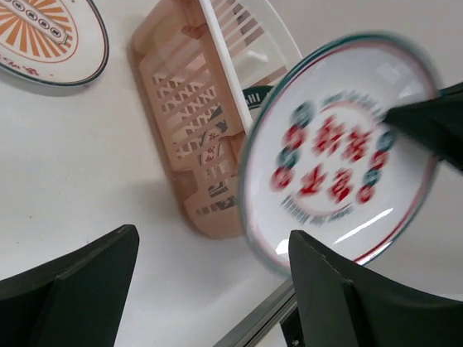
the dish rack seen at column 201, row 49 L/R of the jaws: Left.
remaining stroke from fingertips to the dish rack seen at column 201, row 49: 29.7 centimetres.
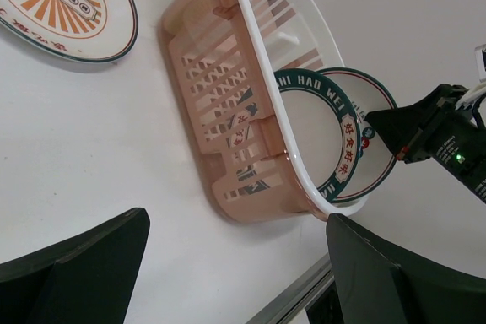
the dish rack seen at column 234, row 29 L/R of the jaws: Left.
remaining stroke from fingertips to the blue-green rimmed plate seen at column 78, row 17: 30.2 centimetres.
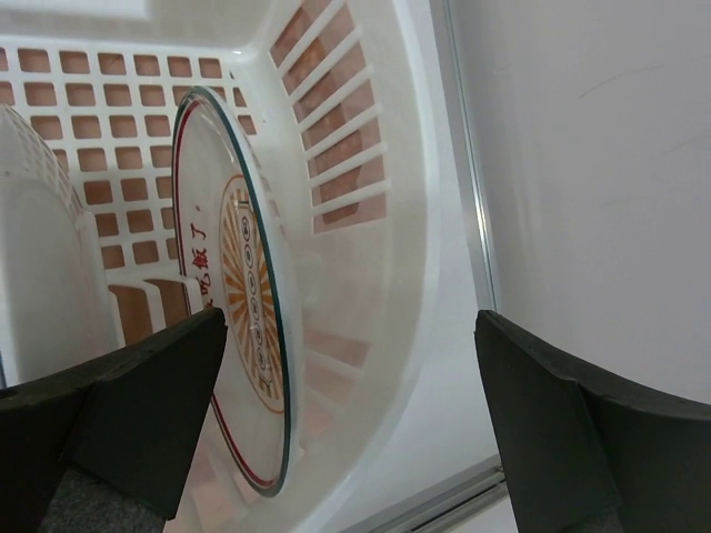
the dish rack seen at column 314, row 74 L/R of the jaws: Left.
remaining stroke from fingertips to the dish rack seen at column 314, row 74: 20.3 centimetres.
